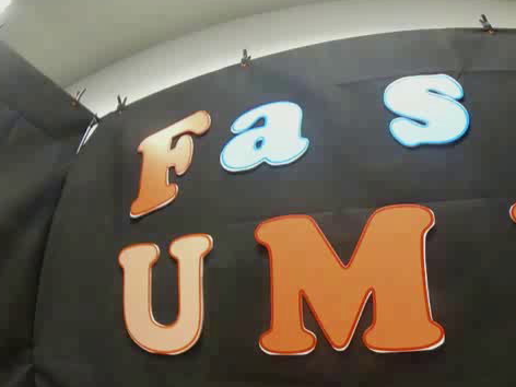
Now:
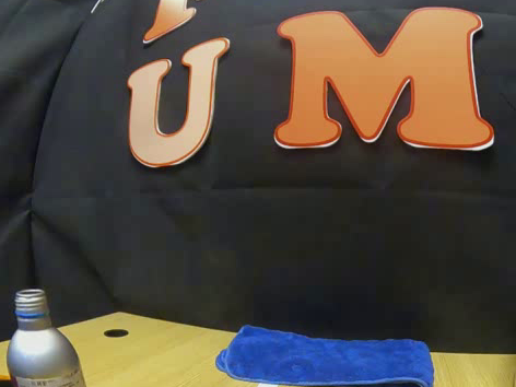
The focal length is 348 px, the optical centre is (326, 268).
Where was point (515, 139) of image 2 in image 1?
[463, 327]
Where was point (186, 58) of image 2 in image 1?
[173, 249]
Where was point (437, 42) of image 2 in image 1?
[395, 250]
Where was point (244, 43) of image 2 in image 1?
[225, 241]
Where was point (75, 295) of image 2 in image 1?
out of view
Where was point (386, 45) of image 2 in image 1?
[350, 255]
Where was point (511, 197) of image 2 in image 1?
[460, 378]
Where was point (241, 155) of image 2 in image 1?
[231, 353]
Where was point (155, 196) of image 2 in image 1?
[154, 375]
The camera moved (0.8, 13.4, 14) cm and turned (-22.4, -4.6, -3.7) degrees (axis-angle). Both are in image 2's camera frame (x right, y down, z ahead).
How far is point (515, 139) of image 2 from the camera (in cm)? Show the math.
Same point in image 1: (463, 327)
Lens distortion: too large to triangulate
Estimated depth ≈ 43.2 cm
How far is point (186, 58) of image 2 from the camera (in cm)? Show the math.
Same point in image 1: (173, 249)
Lens distortion: too large to triangulate
Estimated depth ≈ 55.7 cm
